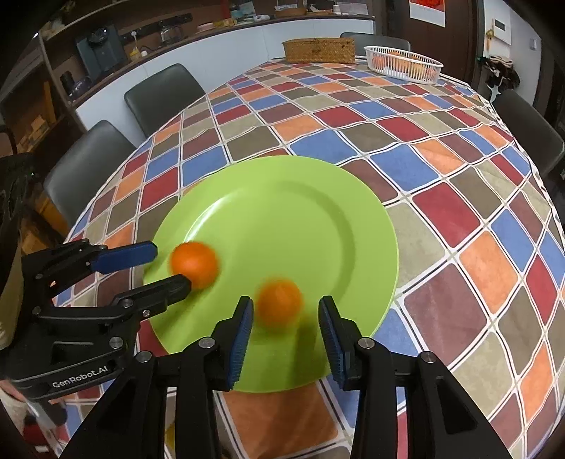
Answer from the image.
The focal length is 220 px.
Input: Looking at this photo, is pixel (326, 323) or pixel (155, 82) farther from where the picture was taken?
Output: pixel (155, 82)
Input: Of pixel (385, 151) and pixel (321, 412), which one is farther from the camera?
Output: pixel (385, 151)
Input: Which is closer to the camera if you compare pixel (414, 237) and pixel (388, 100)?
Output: pixel (414, 237)
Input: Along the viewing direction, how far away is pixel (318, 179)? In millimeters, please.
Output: ~201 mm
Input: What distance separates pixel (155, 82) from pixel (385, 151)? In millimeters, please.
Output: ~1024 mm
